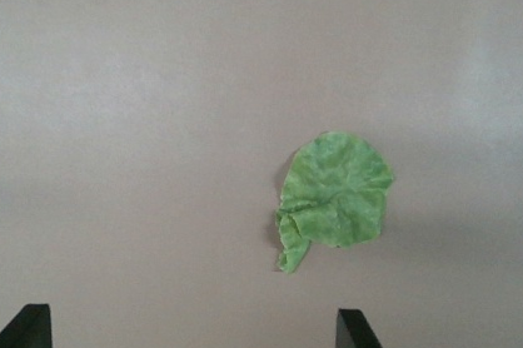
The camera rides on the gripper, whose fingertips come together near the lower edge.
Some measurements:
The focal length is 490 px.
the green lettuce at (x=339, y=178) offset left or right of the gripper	12cm right
